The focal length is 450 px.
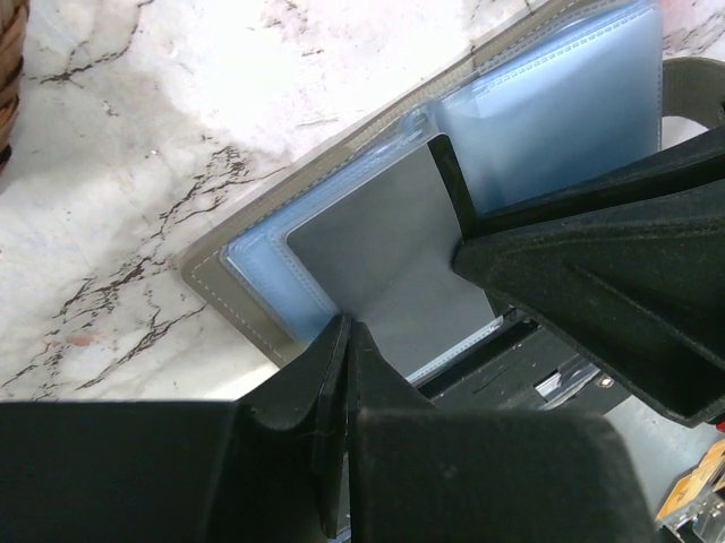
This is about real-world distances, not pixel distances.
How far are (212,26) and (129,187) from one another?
43 millimetres

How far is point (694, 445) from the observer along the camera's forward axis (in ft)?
1.411

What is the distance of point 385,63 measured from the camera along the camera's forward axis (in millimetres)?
120

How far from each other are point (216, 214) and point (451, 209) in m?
0.070

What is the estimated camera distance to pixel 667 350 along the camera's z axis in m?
0.122

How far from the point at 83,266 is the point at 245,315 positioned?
0.046 m

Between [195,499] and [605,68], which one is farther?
[605,68]

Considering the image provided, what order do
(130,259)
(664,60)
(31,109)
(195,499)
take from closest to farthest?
(195,499)
(31,109)
(130,259)
(664,60)

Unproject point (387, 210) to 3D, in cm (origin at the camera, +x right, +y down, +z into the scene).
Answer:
(0.7, -2.0, 13.2)

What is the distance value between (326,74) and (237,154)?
31mm

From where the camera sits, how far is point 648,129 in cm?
14.1

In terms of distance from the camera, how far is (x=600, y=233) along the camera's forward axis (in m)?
0.114

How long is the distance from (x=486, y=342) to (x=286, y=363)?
111mm

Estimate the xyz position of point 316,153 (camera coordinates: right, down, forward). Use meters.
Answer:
(-0.014, -0.035, 0.125)

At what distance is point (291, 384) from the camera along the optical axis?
0.292 ft

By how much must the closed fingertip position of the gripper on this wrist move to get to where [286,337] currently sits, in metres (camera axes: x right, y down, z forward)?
(-0.020, 0.002, 0.000)

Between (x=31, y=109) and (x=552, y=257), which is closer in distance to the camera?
(x=31, y=109)

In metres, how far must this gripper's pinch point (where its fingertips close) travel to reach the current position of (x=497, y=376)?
0.113

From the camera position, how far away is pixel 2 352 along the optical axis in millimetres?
117

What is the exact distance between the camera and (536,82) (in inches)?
4.93

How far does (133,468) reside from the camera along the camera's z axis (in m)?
0.030

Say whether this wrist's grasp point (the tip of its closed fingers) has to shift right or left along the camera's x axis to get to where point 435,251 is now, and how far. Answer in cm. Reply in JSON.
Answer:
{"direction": "right", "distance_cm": 2.9}

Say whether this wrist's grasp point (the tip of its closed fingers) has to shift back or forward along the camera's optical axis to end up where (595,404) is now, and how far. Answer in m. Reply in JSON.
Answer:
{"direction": "forward", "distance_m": 0.132}

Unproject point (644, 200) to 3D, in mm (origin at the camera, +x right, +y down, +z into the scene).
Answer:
(71, -19, 112)

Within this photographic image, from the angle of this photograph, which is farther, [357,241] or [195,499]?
[357,241]

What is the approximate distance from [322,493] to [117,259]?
0.083 metres

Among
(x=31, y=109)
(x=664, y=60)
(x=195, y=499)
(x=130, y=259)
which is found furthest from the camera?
(x=664, y=60)
